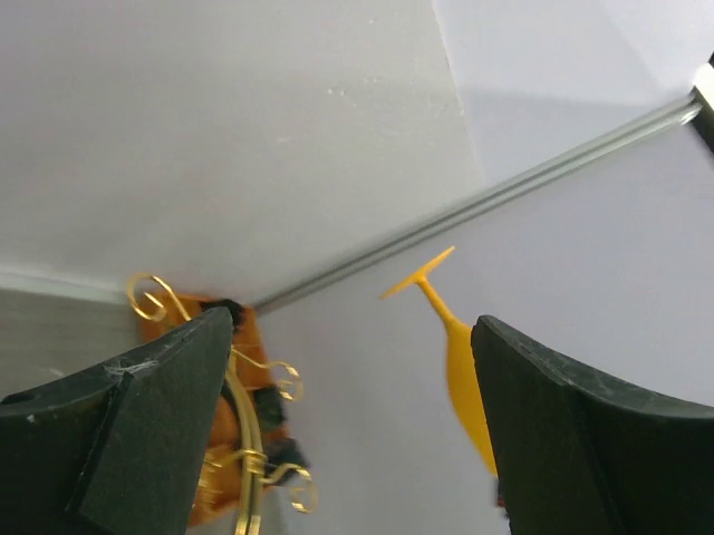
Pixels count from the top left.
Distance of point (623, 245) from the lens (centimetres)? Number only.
73.8
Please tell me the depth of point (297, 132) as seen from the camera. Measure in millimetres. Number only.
490
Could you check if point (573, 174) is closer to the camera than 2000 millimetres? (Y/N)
Y
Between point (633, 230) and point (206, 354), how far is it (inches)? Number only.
31.6
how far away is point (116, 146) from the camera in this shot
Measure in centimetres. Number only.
41.7
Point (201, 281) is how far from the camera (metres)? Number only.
0.767
